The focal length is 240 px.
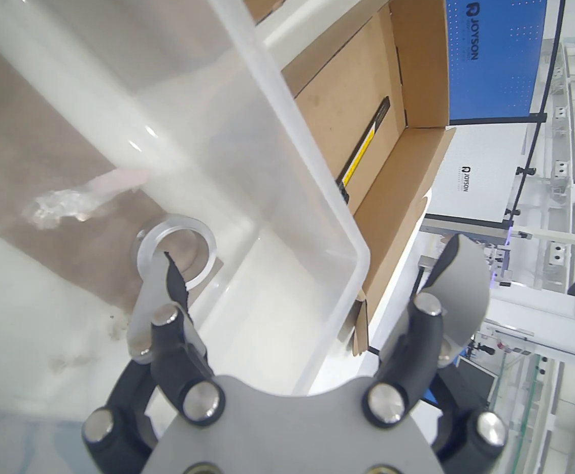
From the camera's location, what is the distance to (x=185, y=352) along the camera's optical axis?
0.238 feet

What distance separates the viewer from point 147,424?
0.07 meters

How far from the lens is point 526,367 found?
3650 millimetres

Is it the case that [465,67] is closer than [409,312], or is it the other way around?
[409,312]

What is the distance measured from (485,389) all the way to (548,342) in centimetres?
263.5

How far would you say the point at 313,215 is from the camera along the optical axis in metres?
0.14

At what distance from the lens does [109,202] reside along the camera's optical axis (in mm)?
131

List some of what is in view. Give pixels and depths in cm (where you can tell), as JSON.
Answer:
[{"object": "bin wall", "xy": [300, 148], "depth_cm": 9.4}, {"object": "silver ring", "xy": [176, 252]}]

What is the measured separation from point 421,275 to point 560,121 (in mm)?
2648

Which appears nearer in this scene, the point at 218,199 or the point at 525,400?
the point at 218,199

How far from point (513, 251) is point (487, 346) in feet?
5.27

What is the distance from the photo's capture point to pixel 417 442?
0.05 meters

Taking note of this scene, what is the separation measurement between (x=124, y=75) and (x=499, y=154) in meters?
2.90

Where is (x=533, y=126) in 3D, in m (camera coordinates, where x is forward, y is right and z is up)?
(1.751, 1.983, 0.899)

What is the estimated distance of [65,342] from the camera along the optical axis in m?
0.13

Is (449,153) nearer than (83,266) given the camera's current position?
No

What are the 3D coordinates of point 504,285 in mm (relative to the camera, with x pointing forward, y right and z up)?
(3417, 3296, -744)

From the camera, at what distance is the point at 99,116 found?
11.9cm
